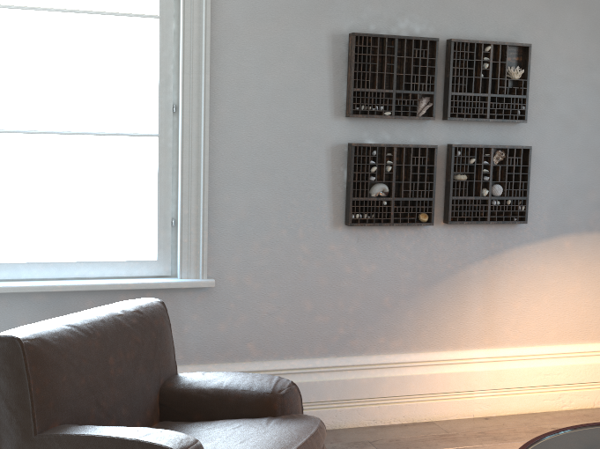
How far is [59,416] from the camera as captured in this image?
244 cm

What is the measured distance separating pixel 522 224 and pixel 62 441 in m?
2.80

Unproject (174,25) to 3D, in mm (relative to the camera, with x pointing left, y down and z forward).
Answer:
(597, -948, 3681)

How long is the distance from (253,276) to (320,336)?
0.47m

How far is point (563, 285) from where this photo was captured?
437 centimetres

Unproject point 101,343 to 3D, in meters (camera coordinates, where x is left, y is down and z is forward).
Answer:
(0.67, 0.41, 2.66)

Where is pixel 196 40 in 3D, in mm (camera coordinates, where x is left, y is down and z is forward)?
(485, -865, 3640)

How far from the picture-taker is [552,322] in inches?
172

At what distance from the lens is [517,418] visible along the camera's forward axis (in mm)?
4222

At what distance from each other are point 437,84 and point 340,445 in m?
1.88

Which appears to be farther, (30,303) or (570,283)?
(570,283)

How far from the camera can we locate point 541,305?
171 inches

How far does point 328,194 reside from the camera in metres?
3.92

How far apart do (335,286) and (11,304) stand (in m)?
1.55

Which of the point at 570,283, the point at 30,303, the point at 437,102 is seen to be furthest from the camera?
the point at 570,283

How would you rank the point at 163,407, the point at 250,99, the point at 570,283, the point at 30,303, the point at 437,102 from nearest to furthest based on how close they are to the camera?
the point at 163,407
the point at 30,303
the point at 250,99
the point at 437,102
the point at 570,283

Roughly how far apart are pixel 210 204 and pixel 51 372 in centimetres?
147

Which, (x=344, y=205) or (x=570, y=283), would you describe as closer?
(x=344, y=205)

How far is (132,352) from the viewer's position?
2798 millimetres

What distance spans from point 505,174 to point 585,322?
1.00 meters

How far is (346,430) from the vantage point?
3.97 metres

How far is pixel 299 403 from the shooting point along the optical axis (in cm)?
284
